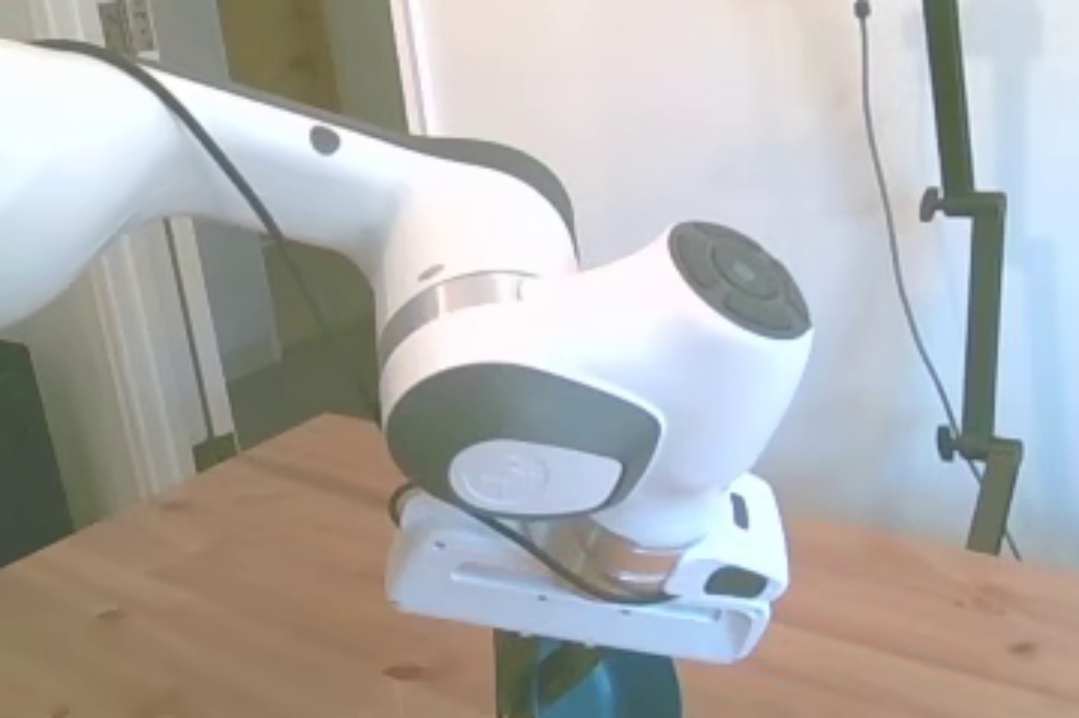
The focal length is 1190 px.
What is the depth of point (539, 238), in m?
0.52
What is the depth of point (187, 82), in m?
0.48
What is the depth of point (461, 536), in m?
0.57
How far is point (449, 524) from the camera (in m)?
0.57
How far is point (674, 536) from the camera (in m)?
0.53
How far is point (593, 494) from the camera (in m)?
0.48
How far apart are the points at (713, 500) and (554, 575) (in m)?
0.11
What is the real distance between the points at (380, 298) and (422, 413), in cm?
8.0
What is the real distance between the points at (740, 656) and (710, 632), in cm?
2.7
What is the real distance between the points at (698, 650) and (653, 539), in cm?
13.2
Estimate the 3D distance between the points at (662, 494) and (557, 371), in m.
0.09
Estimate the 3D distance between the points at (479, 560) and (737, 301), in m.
0.21
